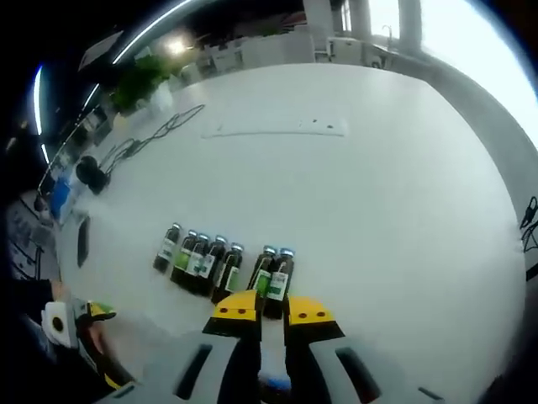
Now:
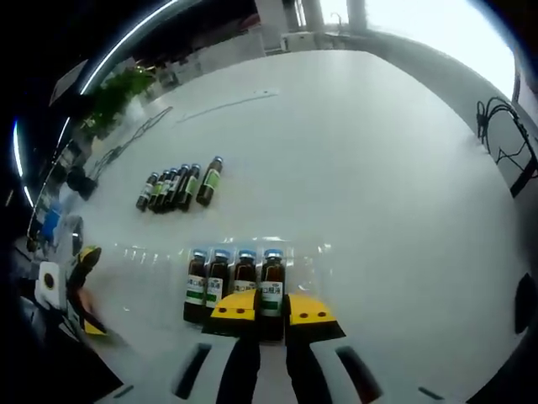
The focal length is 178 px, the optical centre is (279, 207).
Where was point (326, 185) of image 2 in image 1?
[393, 318]
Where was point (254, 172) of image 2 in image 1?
[318, 283]
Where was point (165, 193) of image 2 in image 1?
[193, 272]
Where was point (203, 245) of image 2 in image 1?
hidden
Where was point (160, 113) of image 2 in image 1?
[191, 110]
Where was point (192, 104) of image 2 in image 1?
[230, 112]
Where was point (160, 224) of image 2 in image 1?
[187, 305]
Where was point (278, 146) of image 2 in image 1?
[352, 243]
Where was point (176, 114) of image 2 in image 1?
[208, 120]
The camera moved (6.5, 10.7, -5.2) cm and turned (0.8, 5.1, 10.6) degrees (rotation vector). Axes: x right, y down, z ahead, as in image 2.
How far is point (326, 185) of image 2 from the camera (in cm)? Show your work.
Match in image 1: (393, 318)
Lens distortion: too large to triangulate
Depth by eye ≈ 17.7 cm
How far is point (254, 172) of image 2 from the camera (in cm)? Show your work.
Match in image 1: (318, 283)
Lens distortion: too large to triangulate
Depth by eye ≈ 20.8 cm
